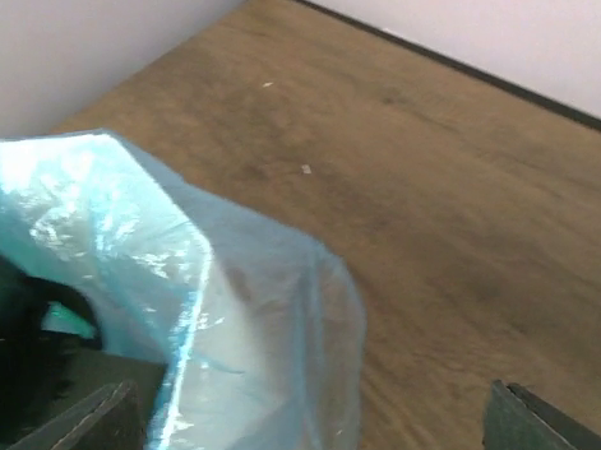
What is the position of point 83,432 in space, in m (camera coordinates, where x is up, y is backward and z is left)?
(-0.031, -0.072, 0.032)

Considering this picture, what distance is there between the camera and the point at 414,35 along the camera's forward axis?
2.329 ft

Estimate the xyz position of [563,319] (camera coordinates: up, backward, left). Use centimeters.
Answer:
(-8.1, -41.9, -22.4)

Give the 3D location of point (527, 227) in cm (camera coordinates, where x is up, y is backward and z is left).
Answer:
(-0.3, -48.0, -22.0)

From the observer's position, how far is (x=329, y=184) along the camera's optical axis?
0.569 meters

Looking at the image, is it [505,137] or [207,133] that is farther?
[207,133]

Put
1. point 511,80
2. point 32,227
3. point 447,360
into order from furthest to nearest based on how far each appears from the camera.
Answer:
point 511,80 > point 447,360 > point 32,227

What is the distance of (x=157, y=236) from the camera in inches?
7.78

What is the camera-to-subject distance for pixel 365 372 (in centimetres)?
42.9

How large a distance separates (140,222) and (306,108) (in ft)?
1.589

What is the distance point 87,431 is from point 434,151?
0.538 m

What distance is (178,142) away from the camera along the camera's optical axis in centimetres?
67.4

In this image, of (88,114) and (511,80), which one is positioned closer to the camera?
(511,80)

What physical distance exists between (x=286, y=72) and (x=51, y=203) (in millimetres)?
538

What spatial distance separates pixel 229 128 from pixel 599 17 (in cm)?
43.7

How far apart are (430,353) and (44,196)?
1.074ft

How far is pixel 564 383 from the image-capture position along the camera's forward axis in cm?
38.8

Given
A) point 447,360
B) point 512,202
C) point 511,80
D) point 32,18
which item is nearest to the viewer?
point 447,360

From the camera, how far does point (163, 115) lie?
0.717 meters

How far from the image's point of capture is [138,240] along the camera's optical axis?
203 mm

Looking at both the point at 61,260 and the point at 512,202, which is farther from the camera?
the point at 512,202

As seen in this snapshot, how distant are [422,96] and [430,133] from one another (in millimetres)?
68

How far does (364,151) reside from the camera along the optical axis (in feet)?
1.934
